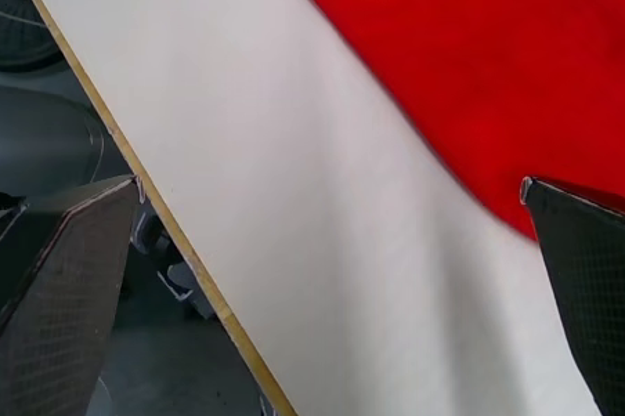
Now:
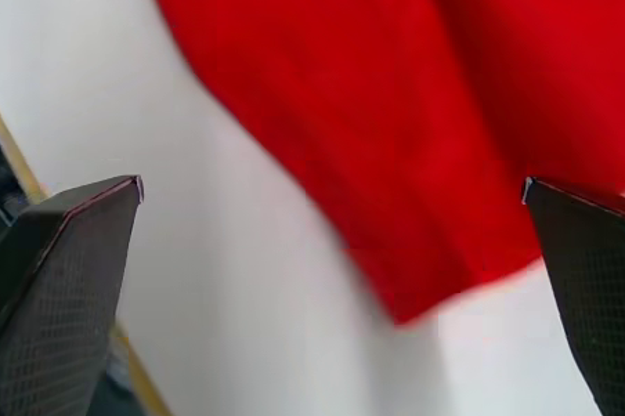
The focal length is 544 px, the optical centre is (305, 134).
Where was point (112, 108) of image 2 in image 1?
[293, 226]
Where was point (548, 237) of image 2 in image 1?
on the gripper
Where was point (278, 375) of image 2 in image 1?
out of view
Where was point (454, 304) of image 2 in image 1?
out of view
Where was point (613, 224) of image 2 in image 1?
on the gripper
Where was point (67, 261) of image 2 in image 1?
on the gripper
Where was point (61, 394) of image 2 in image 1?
on the gripper
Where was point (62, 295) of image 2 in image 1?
on the gripper
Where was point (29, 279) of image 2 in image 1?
on the gripper
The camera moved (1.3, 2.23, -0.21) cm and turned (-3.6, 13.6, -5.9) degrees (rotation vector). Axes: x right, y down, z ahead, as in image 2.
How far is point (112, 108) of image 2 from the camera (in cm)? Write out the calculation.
Match in image 1: (293, 226)
Lens distortion: small
Corrected for the turn = (293, 226) rotated by (3.6, -13.6, 5.9) degrees = (153, 185)
Disparity in y = 185 - 108 = 77 px
Pixels from centre = 185 - 134 = 51 px
Depth = (focal length * move down - pixels from centre * move ahead) / disparity = (544 * 2.23 - 51 * (-0.21)) / 77 = (1213.12 - (-10.71)) / 77 = 1223.83 / 77 = 15.9 cm
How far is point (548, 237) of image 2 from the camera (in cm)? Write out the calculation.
Match in image 1: it moves with the camera, so can't triangulate
Depth ~ 9.5 cm
